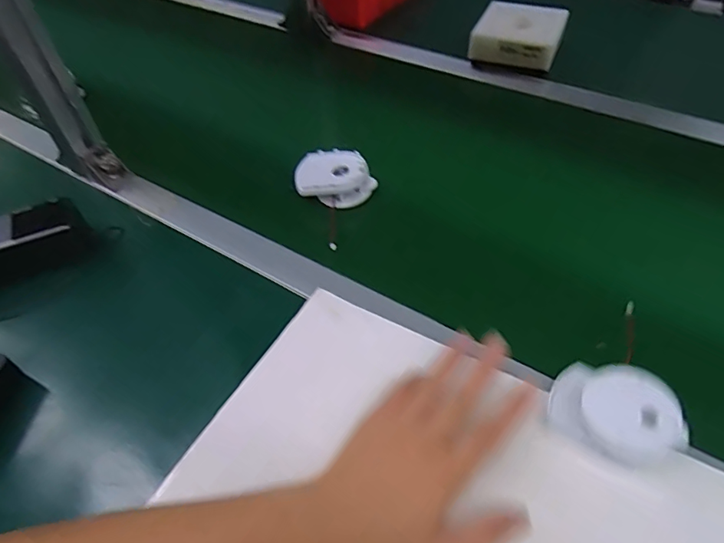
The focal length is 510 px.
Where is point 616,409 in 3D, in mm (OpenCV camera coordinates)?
(180, 98, 358)

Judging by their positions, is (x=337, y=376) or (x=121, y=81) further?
(x=121, y=81)

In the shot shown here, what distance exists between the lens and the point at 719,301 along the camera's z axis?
0.660m

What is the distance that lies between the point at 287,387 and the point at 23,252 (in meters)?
0.298

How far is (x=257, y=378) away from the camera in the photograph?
430 mm

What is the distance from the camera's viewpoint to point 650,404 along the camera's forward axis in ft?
1.171

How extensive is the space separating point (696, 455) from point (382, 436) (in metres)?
0.240

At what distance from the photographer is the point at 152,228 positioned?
541 millimetres

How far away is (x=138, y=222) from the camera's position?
1.789 feet

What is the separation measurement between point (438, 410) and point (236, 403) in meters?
0.168

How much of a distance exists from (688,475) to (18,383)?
1.779 ft

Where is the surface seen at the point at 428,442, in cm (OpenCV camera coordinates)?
(4.5, 11.7, 34.8)

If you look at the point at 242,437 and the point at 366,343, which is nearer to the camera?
the point at 242,437

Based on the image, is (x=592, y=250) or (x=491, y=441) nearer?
(x=491, y=441)

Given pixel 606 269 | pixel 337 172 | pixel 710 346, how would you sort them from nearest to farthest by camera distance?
pixel 337 172, pixel 710 346, pixel 606 269

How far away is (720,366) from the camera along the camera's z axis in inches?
25.41

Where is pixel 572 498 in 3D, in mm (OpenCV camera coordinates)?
(163, 176, 393)

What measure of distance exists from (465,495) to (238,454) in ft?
0.598

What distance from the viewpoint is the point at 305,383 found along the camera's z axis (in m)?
0.436

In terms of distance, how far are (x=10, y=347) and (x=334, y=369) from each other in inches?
11.79

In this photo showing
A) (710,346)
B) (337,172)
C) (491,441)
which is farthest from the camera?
(710,346)

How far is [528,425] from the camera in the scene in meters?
0.356

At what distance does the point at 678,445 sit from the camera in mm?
343
